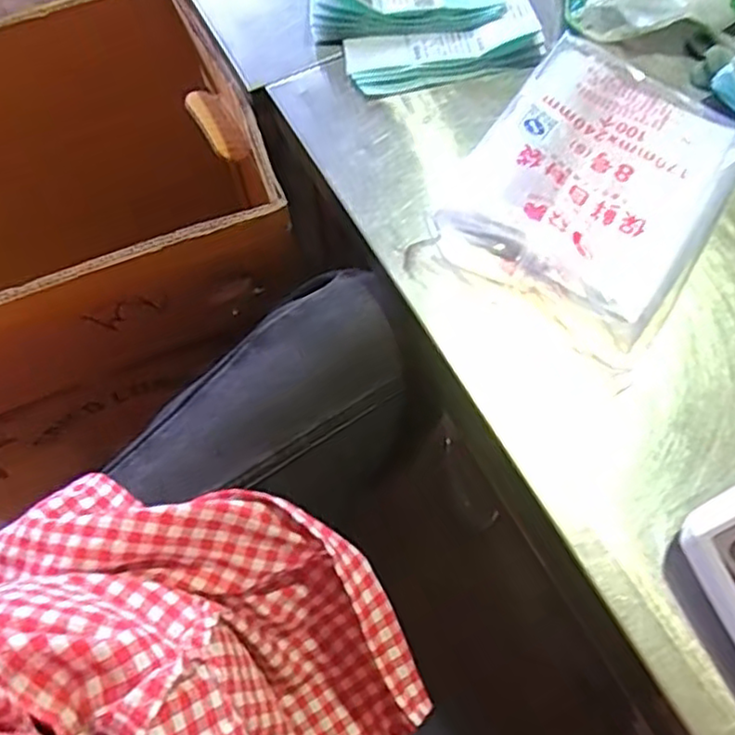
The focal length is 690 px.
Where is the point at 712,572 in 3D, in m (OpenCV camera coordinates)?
(0.183, 0.108, 0.371)

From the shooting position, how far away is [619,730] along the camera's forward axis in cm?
81.5

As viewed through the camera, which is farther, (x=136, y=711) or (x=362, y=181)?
(x=362, y=181)

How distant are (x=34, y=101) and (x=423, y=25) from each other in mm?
406

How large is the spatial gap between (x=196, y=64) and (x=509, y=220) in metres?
0.439

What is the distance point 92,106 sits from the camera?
2.383 feet

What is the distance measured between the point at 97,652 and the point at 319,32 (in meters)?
0.475

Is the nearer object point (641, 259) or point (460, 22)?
point (641, 259)

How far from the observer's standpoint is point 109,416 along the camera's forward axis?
71.3 cm

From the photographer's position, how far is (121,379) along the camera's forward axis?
656mm

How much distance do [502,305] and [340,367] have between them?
12.0 cm

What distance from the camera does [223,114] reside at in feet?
2.015

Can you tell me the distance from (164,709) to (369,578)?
156 millimetres

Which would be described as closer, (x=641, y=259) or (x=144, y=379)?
(x=641, y=259)

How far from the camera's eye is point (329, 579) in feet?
1.521

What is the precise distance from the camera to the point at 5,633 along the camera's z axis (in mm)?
331

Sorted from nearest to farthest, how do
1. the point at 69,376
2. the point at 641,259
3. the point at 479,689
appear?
1. the point at 641,259
2. the point at 69,376
3. the point at 479,689

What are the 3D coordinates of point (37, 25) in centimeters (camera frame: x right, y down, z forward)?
(-29.4, -30.5, 61.4)

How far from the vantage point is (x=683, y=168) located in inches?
18.71

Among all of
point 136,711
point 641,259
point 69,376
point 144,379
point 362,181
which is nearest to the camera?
point 136,711

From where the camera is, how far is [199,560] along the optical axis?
0.428 meters

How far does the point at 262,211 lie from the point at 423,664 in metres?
0.631

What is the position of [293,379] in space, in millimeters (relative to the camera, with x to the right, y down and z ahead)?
(-49, 7, 465)
